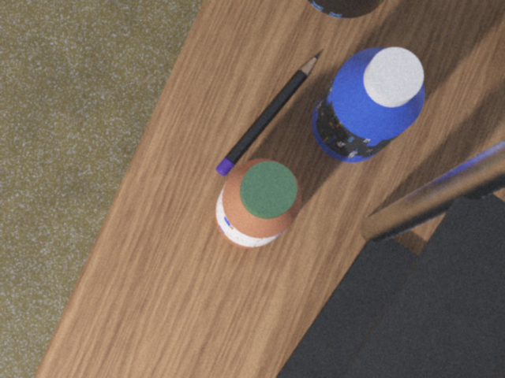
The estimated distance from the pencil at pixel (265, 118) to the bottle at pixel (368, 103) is 4 inches.
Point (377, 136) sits 23 inches from the camera.
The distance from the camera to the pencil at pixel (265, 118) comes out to 26 inches.
